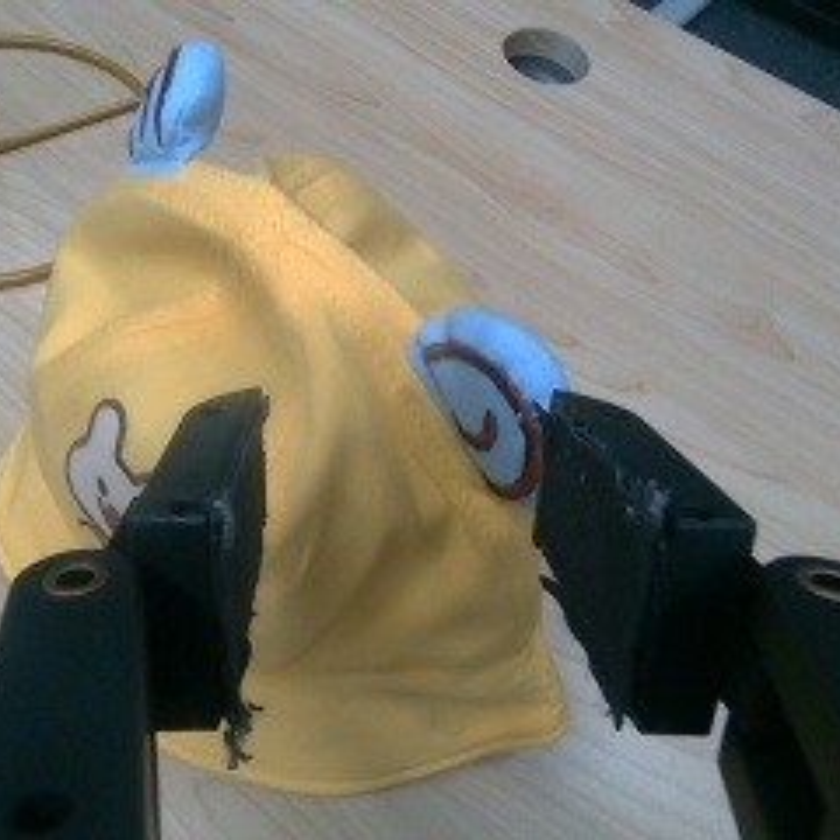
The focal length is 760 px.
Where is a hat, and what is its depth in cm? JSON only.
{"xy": [243, 281], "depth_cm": 17.3}
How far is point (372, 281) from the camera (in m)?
0.161
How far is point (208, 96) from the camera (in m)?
0.187
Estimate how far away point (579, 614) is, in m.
0.090
